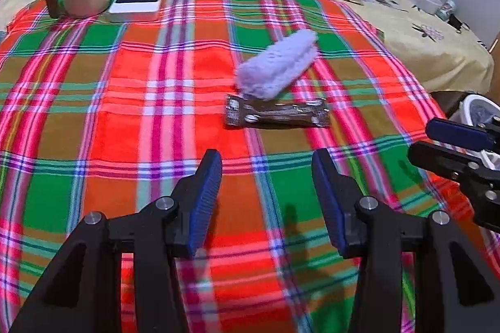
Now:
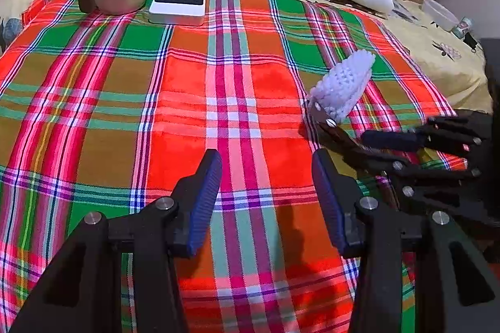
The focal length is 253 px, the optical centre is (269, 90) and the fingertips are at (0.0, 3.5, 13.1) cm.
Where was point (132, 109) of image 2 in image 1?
[85, 95]
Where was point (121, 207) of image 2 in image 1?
[69, 176]
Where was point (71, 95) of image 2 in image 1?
[39, 88]
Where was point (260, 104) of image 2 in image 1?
[197, 84]
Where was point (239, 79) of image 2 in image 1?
[181, 63]
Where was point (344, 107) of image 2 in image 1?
[272, 83]
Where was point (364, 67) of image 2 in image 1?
[301, 45]
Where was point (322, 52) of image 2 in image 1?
[271, 34]
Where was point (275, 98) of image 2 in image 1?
[212, 78]
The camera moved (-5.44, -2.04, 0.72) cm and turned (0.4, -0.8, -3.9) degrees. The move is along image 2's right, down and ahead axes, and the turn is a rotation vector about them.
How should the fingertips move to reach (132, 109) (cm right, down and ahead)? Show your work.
Same point in image 1: (85, 95)
Lens distortion: too large to triangulate
Depth by eye ≈ 17.5 cm
Right of the camera ≈ -10.6 cm
Down from the camera ≈ 1.5 cm
Offset = (right, down, depth) − fingertips = (-10.6, 1.5, 17.5) − (0.0, 3.5, 13.1) = (-10.6, -2.0, 4.4) cm
Between the fingers? no
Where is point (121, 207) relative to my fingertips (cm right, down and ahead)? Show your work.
Same point in image 1: (69, 176)
Lens distortion: too large to triangulate
Depth by eye ≈ 12.4 cm
Right of the camera ≈ -9.1 cm
Down from the camera ≈ 7.2 cm
Offset = (right, down, depth) − fingertips = (-9.1, 7.2, 12.4) − (0.0, 3.5, 13.1) = (-9.1, 3.7, -0.7) cm
Between the fingers? no
